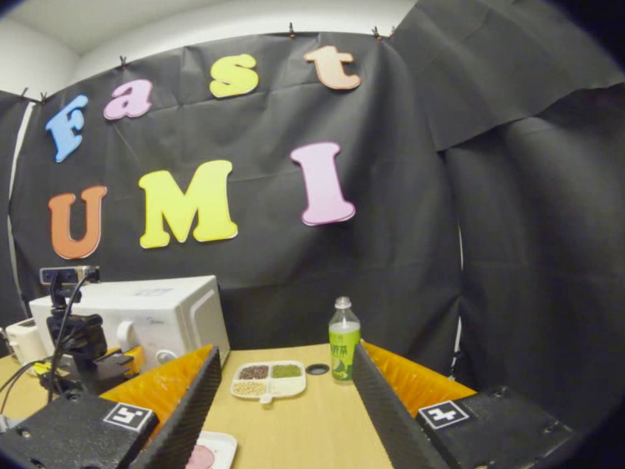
Q: Work out how much farther the spot at <234, 82> lies from the camera than the spot at <480, 255> does. (in mm)
A: about 145 millimetres
Q: Looking at this photo, what's the depth of the spot at <118, 118>, in mm?
A: about 732 millimetres
Q: What is the distance between the spot at <319, 233> and the spot at <118, 118>, measured point to point, in mm?
A: about 911 millimetres
Q: what is distance of the spot at <319, 233> to the camera
(in mm)
A: about 783 millimetres
Q: is the camera less than 1000 millimetres away from the spot at <409, 303>
Reply YES or NO.
A: YES
Q: is the spot at <84, 201> closer than 300 millimetres to the camera
Reply YES or NO.
A: NO
Q: If I drew a straight line from the spot at <424, 298> to the spot at <480, 255>, how long would it be, in mm?
A: about 237 millimetres
Q: Guess how far the spot at <424, 298> is from the lens. (in mm)
A: about 779 millimetres
